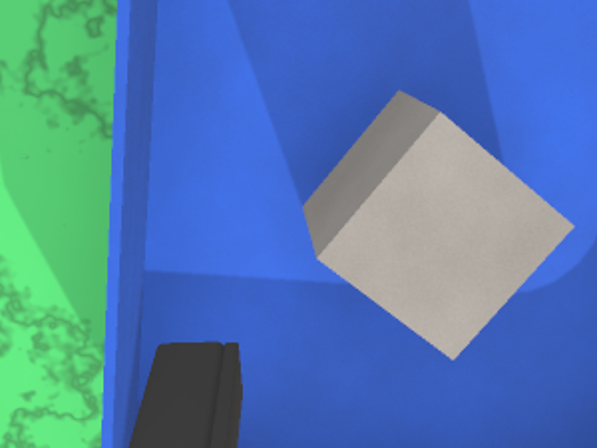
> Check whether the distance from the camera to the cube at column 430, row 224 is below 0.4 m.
yes
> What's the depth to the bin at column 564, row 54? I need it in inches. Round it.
9 in
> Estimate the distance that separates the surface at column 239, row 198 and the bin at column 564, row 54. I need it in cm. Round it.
12 cm
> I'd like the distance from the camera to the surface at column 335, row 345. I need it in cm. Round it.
26 cm
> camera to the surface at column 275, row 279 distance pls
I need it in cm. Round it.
25 cm
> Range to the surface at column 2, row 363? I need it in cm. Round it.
25 cm
